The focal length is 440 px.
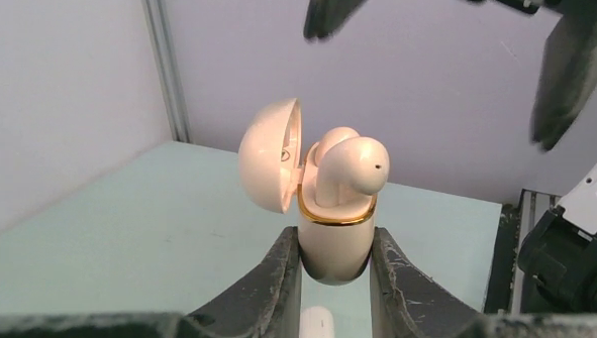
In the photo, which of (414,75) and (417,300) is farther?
(414,75)

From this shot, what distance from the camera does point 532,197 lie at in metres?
0.691

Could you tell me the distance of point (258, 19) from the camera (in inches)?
31.70

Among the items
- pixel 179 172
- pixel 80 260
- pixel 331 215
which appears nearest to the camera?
pixel 331 215

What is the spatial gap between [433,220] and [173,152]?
1.801 feet

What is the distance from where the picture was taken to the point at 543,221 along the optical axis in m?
0.399

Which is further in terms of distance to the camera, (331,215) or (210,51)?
(210,51)

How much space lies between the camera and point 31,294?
58.7cm

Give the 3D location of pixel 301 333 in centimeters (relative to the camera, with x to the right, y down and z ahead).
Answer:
(0.4, 17.8, 46.5)

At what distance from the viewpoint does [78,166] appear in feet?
2.696

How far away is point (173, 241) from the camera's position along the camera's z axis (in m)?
0.662

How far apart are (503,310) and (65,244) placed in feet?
2.033

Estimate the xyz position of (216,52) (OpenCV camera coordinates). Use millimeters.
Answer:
(-156, -227, 881)

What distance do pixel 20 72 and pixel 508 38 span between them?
737 mm

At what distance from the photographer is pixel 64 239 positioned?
686 millimetres

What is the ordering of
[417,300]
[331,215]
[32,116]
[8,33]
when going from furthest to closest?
[32,116], [8,33], [331,215], [417,300]

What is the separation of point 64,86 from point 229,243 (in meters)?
0.398

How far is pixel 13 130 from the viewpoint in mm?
714

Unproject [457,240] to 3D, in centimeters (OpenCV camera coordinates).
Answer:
(23.4, 10.5, 61.3)

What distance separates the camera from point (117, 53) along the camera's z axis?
2.784 ft

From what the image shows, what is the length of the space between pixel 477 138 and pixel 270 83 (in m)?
0.400

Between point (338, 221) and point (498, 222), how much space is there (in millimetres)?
612

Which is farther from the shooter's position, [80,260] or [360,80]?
[360,80]
